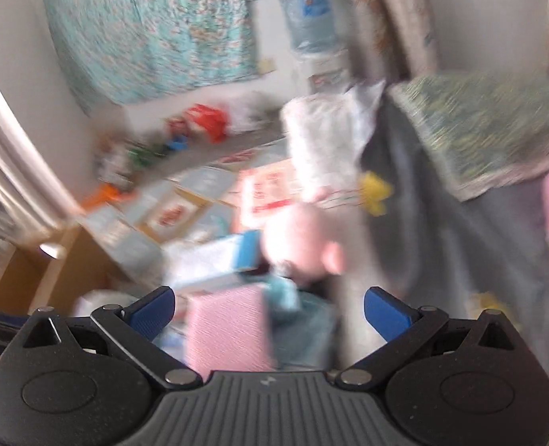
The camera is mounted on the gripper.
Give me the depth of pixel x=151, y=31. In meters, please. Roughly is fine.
1.45
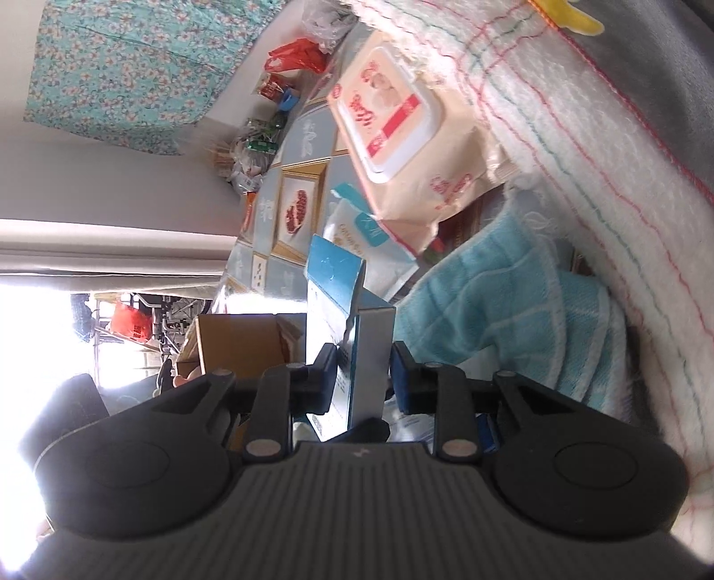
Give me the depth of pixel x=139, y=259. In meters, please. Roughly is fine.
1.60
